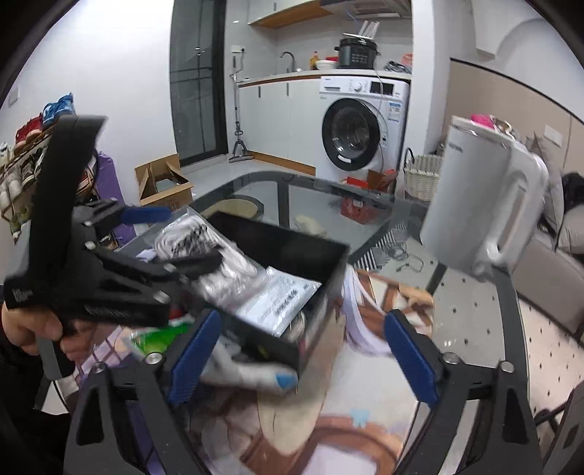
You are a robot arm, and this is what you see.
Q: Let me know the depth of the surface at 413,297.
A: approximately 25.6 cm
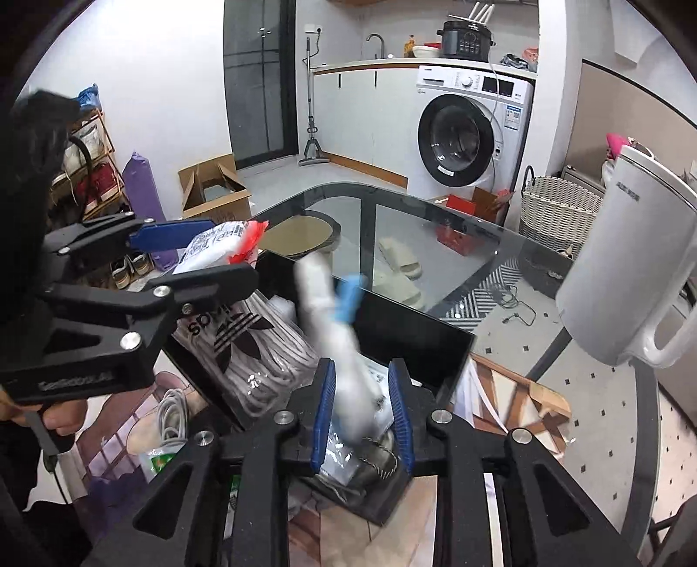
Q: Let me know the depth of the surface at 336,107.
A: approximately 167.9 cm
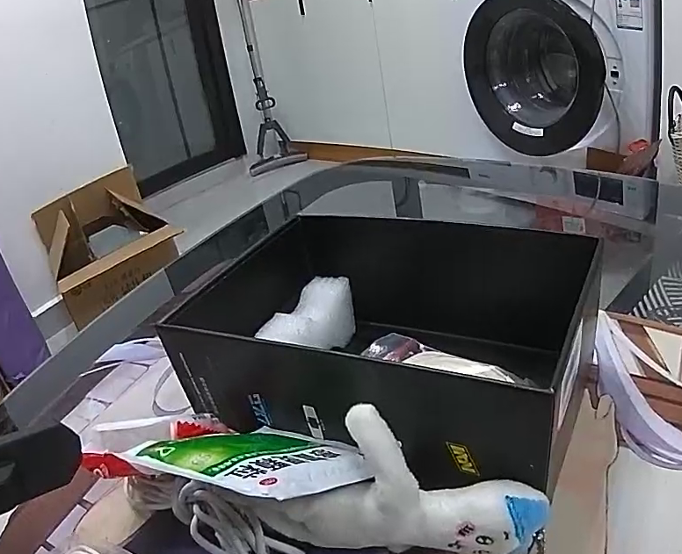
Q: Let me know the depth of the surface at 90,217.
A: approximately 142.9 cm
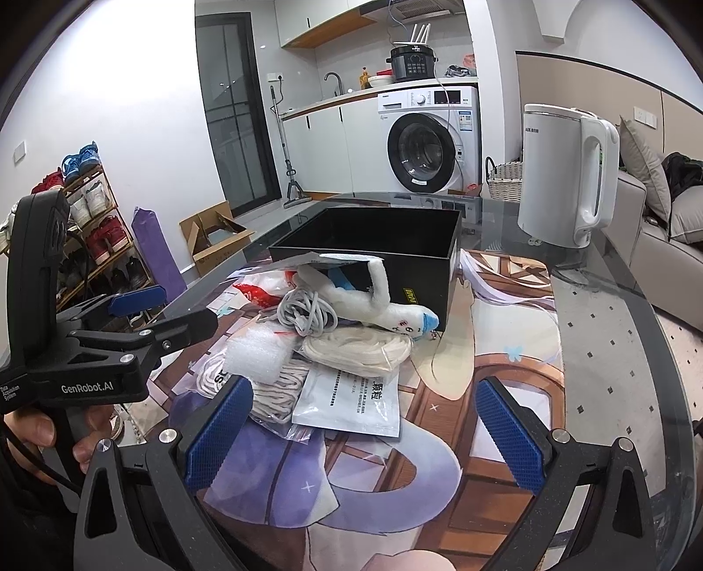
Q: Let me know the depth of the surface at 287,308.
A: approximately 22.4 cm
